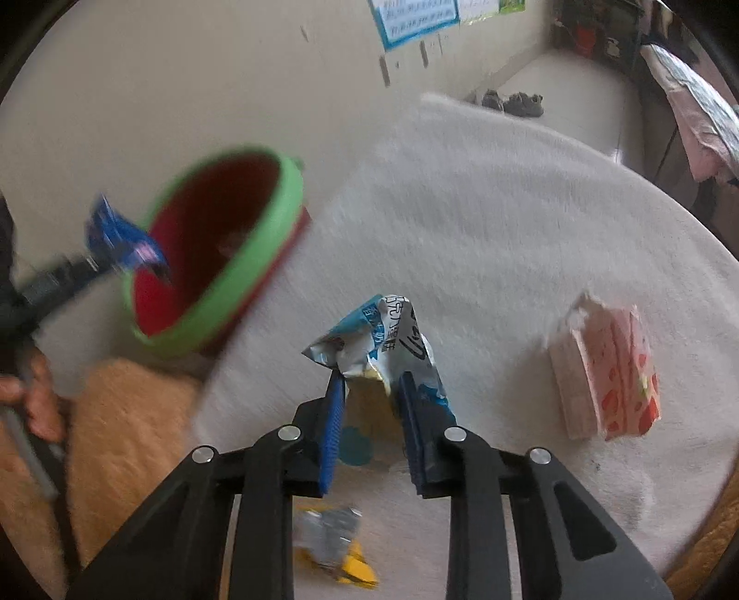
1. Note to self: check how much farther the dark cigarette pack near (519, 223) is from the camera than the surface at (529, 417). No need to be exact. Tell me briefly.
I'd need a view that shows the dark cigarette pack, and this one doesn't.
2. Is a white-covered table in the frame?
yes
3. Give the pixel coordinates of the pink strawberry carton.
(609, 374)
